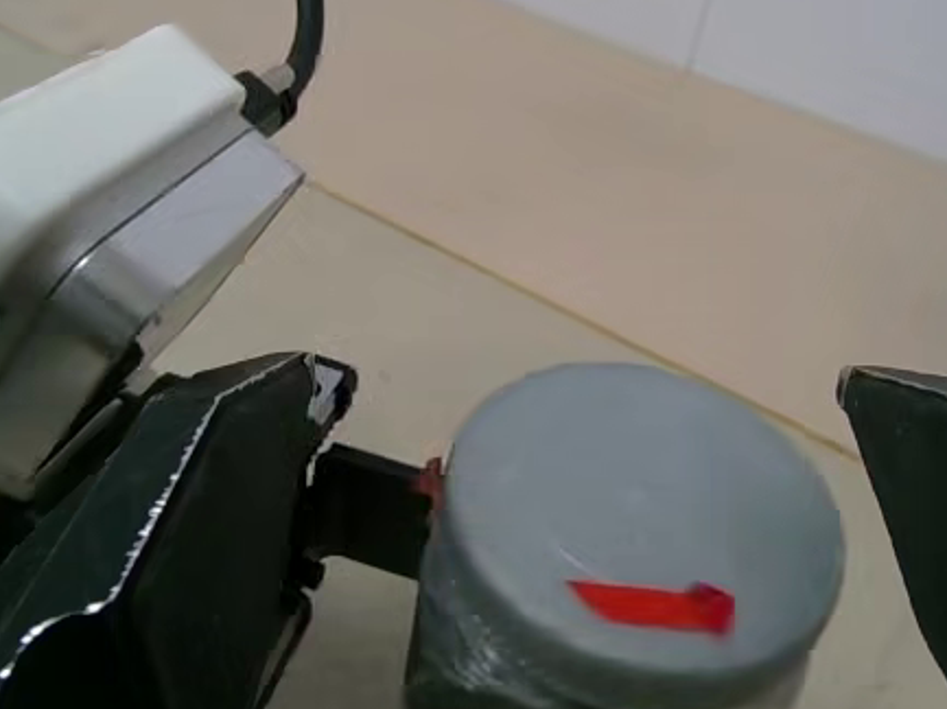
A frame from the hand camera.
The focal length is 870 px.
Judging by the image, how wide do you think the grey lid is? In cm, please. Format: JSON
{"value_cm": 5.0}
